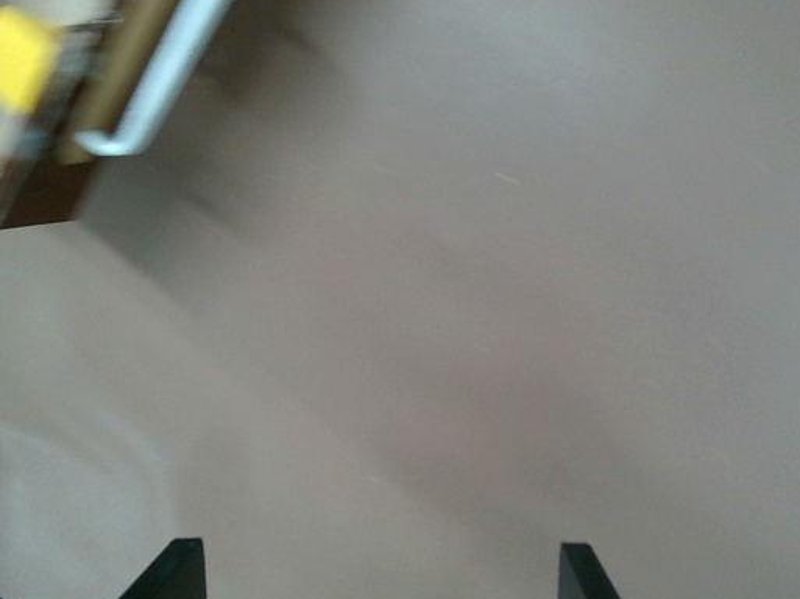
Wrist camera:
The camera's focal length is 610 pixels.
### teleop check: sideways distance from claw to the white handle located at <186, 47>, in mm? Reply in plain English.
To be in line with the white handle located at <186, 47>, the fingertips should slide 145 millimeters left.

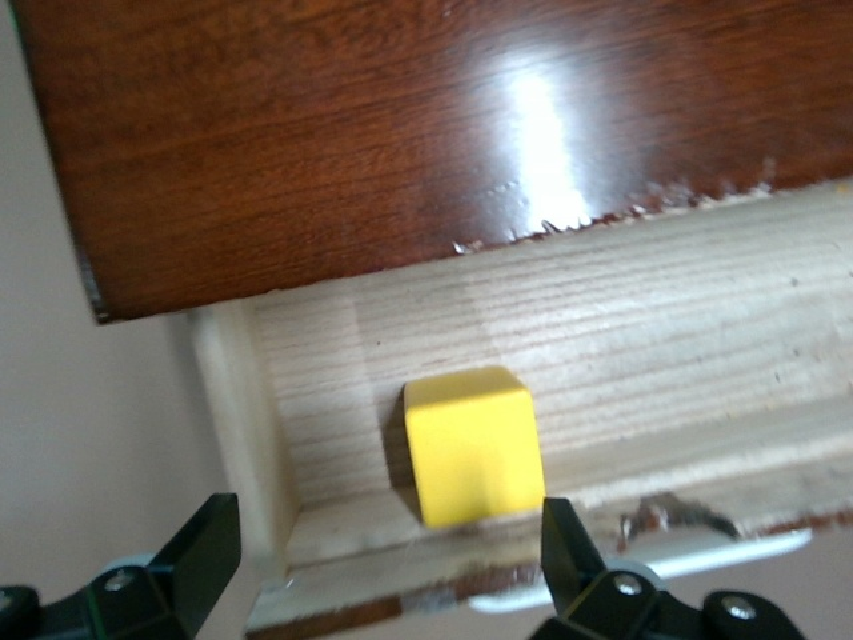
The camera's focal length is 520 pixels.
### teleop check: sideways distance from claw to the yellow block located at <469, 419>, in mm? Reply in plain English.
To be in line with the yellow block located at <469, 419>, the fingertips should slide 27 millimeters right.

